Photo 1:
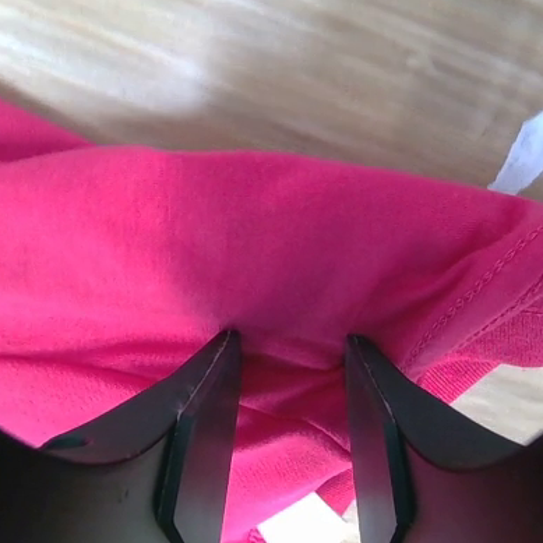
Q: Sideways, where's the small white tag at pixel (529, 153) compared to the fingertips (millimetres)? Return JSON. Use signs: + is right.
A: {"right_mm": 56}
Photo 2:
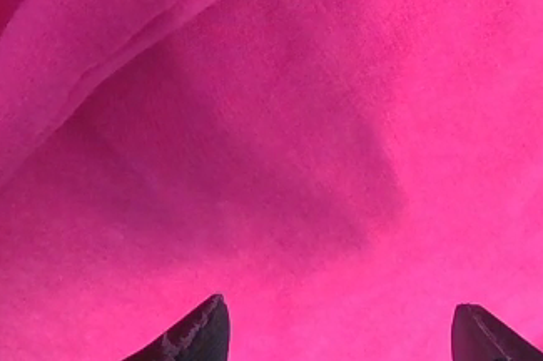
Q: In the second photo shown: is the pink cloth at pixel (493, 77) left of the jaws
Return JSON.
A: {"value": false}
